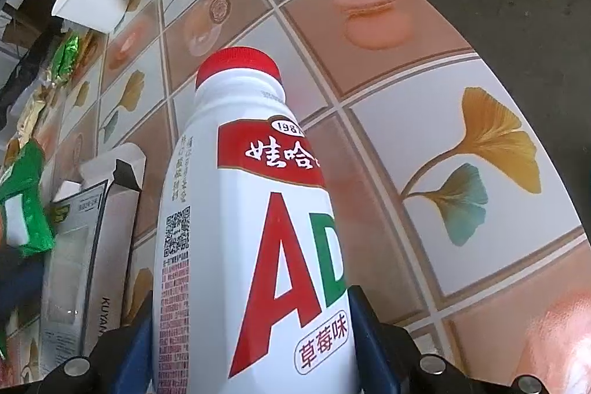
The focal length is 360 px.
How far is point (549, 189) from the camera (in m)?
0.103
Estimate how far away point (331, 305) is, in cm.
9.3
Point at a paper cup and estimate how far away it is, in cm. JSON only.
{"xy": [86, 3], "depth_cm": 35.4}
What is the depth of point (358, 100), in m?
0.147
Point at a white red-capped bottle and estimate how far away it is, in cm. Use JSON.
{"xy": [254, 351], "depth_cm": 8.2}
